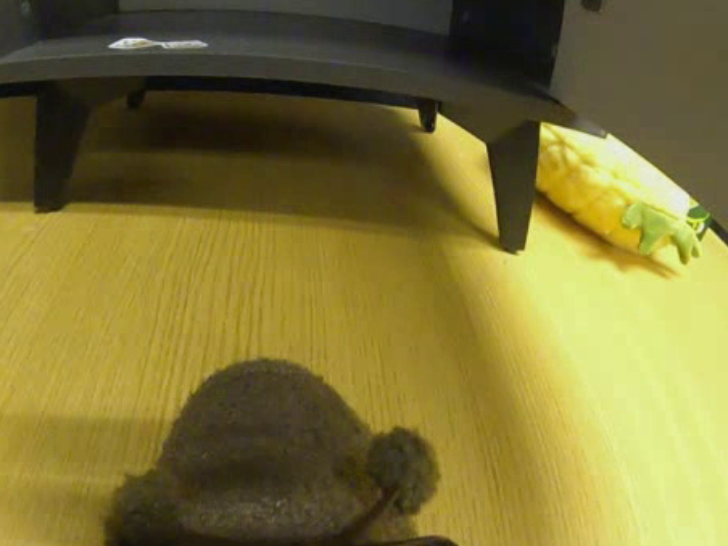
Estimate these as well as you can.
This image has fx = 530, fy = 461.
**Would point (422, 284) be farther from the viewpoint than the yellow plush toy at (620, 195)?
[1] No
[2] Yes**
[1] No

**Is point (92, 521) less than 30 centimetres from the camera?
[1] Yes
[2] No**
[1] Yes

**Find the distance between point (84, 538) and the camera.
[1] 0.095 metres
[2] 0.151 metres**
[2] 0.151 metres

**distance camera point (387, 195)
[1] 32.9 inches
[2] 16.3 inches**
[2] 16.3 inches

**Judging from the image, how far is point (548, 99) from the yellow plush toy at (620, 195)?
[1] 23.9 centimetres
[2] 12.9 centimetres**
[2] 12.9 centimetres

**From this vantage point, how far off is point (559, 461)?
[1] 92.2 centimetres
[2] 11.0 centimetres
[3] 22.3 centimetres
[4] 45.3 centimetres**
[3] 22.3 centimetres

